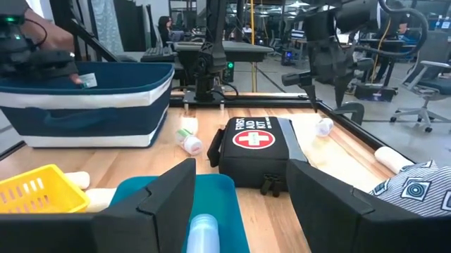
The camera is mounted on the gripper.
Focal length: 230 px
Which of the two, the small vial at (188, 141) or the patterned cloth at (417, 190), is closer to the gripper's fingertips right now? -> the patterned cloth
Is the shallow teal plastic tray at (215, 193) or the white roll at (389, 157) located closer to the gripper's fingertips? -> the shallow teal plastic tray
